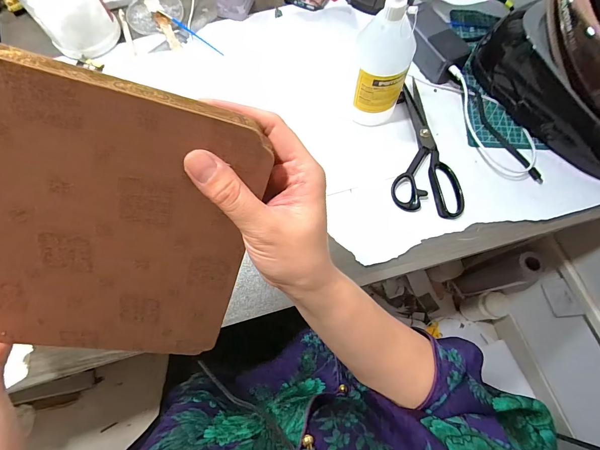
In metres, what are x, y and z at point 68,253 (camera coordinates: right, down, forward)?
(-0.157, 0.020, 0.213)

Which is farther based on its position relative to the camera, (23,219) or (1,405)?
(1,405)

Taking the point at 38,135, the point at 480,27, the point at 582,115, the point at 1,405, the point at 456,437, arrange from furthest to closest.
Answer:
the point at 480,27, the point at 582,115, the point at 1,405, the point at 456,437, the point at 38,135

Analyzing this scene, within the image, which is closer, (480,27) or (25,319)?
(25,319)

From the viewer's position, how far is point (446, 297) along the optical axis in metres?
1.168

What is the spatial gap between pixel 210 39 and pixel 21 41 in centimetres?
39.7

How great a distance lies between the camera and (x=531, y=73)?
511mm

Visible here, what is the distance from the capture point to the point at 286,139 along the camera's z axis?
0.197 meters

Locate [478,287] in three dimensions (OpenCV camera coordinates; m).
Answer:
(0.617, 0.216, 1.083)

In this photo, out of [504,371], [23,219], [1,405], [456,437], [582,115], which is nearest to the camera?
[23,219]

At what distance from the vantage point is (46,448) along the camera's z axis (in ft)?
3.076

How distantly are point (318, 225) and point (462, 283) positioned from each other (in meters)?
1.096

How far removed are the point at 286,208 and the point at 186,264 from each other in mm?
88

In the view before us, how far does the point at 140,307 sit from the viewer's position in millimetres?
257

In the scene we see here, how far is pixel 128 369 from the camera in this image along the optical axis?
108.1cm

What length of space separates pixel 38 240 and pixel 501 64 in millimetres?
655

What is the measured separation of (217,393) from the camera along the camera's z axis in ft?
1.271

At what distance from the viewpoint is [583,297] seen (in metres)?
0.801

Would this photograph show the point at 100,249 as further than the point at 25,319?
No

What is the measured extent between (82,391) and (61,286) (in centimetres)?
107.7

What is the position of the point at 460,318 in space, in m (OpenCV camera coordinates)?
(0.598, 0.349, 1.169)

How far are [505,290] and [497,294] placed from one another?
45 millimetres

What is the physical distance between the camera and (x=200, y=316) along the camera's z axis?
0.274 metres
